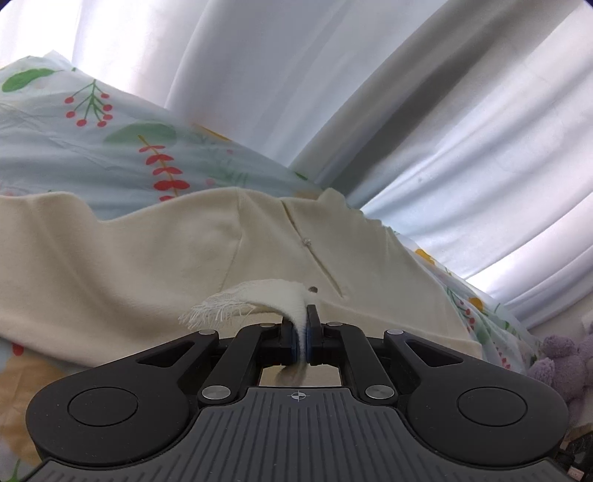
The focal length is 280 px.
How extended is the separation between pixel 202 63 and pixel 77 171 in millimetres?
181

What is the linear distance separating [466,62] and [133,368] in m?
0.391

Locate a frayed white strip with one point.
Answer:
(236, 304)

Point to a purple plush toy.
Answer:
(567, 363)

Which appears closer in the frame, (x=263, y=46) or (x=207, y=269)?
(x=207, y=269)

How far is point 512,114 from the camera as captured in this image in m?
0.259

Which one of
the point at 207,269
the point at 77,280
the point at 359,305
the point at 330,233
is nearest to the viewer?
the point at 77,280

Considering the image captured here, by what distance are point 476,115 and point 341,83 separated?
0.187 m

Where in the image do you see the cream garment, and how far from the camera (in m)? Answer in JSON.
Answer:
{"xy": [129, 259], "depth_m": 0.176}

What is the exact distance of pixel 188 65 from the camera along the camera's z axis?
25.4 centimetres

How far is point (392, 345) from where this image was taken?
85mm

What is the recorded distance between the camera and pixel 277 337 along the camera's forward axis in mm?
105

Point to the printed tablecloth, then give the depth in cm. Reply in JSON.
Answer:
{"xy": [111, 148], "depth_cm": 21.0}

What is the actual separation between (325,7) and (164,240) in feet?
0.917

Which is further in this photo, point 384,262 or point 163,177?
point 384,262

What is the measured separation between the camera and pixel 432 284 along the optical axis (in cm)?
37.4

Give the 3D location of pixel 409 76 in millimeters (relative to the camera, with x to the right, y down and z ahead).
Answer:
(125, -187, 249)

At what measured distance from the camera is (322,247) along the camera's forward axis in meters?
0.292

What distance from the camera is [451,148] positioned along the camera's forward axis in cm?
32.4

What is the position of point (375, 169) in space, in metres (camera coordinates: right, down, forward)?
(0.110, -0.106, 0.371)

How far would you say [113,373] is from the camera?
5.9 centimetres
